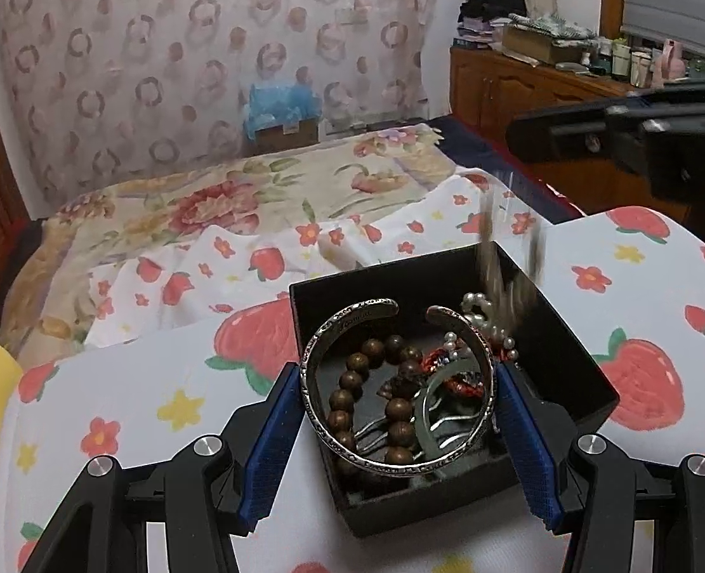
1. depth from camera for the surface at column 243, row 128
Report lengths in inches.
about 72.6 inches
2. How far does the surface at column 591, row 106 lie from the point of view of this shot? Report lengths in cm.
about 9.9 centimetres
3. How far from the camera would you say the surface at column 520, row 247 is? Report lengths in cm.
about 31.6 centimetres
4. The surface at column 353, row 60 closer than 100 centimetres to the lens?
no
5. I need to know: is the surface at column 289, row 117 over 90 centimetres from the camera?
yes
